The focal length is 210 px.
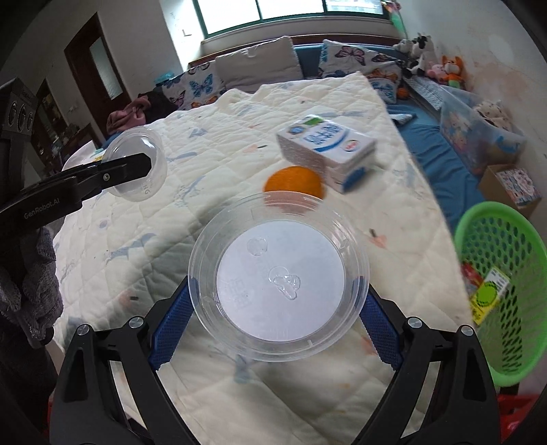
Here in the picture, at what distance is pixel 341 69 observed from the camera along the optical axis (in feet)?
3.600

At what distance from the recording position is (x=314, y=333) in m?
0.095

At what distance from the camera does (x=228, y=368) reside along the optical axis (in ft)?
0.427

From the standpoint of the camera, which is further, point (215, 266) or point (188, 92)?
point (188, 92)

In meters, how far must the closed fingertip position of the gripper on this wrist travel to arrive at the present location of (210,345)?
0.085

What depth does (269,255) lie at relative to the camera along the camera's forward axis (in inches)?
4.71

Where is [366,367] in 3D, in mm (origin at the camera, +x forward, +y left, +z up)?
(113, -65, -105)

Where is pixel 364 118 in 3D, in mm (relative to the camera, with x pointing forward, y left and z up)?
(313, -156, 178)

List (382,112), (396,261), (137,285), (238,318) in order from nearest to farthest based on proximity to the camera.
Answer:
(238,318) < (396,261) < (137,285) < (382,112)

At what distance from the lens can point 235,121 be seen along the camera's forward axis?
0.400 metres

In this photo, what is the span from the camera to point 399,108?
95.1 centimetres

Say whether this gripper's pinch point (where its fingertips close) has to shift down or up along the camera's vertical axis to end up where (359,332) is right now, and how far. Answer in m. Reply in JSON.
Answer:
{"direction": "down", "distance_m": 0.046}

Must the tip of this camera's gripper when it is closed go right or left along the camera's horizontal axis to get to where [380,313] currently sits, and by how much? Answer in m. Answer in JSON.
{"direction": "right", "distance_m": 0.044}

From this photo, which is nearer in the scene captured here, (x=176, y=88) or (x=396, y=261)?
(x=396, y=261)

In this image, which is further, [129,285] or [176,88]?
[176,88]

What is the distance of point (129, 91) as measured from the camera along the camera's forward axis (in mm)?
1542

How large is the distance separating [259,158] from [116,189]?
197 millimetres

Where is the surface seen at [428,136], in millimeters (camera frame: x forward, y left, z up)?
(742, -729, 402)

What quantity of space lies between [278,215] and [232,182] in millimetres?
152

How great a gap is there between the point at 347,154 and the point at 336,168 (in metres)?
0.018

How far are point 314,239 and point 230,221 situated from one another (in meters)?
0.052

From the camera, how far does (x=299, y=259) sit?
0.117m

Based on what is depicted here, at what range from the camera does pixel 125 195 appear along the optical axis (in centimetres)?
14.4

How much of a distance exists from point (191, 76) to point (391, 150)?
66.92 inches

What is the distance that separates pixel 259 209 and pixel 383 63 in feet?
5.073

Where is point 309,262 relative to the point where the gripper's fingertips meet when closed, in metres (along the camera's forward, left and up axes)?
(-0.013, -0.018, 0.013)

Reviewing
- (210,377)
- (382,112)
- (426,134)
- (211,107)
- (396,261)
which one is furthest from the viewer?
(426,134)
